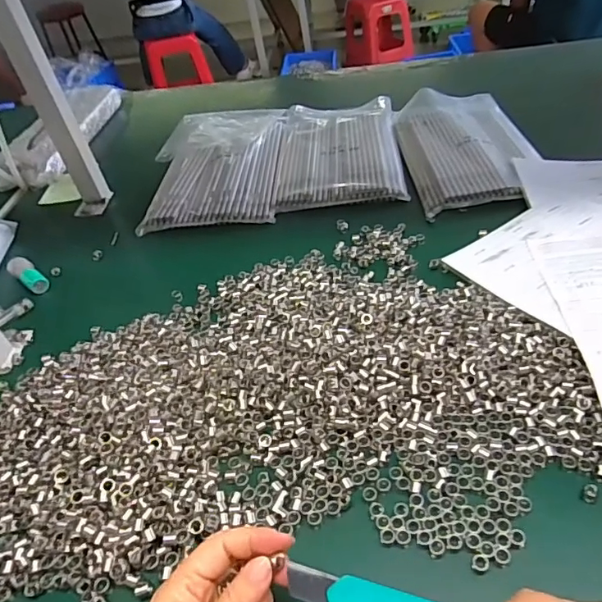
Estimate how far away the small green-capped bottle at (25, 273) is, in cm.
61.3
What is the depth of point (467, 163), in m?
0.741
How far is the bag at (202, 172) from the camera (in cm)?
78.0
